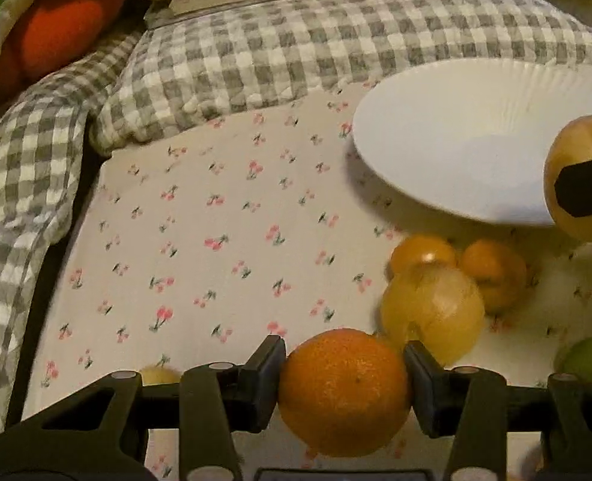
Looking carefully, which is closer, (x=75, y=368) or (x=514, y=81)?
(x=75, y=368)

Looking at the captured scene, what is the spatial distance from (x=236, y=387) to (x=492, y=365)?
0.147 metres

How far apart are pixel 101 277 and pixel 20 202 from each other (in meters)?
0.116

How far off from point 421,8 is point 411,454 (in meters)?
0.416

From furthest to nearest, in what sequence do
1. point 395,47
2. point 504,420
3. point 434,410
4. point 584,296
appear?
point 395,47 > point 584,296 > point 434,410 > point 504,420

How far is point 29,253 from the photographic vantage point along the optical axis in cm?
27.5

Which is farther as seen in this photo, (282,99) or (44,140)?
(282,99)

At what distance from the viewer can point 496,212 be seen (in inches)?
9.12

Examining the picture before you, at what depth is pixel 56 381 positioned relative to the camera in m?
0.242

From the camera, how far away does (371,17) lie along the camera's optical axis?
0.407m

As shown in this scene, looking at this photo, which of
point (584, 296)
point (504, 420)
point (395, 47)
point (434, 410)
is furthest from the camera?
point (395, 47)

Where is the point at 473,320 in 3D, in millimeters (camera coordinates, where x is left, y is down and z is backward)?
(-78, 35, -185)

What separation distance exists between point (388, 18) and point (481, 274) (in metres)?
0.313

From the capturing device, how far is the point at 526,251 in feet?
0.800

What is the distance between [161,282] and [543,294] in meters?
0.235

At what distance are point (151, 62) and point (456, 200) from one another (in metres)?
0.325

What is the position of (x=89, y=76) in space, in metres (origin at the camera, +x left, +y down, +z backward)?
(0.250, -0.193, -0.468)

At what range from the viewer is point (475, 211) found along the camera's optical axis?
0.226 metres

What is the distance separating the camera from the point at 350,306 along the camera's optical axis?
243 mm

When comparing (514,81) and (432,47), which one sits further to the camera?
(432,47)

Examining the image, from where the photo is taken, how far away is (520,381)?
190 millimetres

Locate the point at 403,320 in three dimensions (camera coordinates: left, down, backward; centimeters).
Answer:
(-4.8, 3.6, -19.5)

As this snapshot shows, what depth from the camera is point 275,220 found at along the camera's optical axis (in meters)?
0.306
